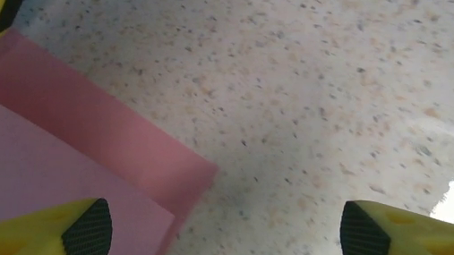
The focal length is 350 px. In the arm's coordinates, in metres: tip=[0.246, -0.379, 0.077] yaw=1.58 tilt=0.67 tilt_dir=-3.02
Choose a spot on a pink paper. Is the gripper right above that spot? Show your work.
Pink paper: pixel (0, 167)
Going straight down, the gripper lands at: (239, 193)
Offset right in the picture ≈ -0.094 m
Offset up in the picture ≈ 0.011 m
Picture right, in the arm's axes = (cos(yaw), sin(yaw)) = (cos(1.58), sin(1.58)) = (-0.009, 1.000)
Picture up, in the arm's axes = (-sin(yaw), cos(yaw)) = (-1.000, -0.009)
Move = offset right * picture right + offset up * picture up = -0.094 * (-0.009, 1.000) + 0.011 * (-1.000, -0.009) = (-0.010, -0.094) m
New position = tip + move = (0.246, -0.379) + (-0.010, -0.094) = (0.236, -0.473) m
Distance to move = sqrt((-0.010)^2 + (-0.094)^2) = 0.095 m
Lined up (within 0.02 m)? 0.095 >= 0.02, so no
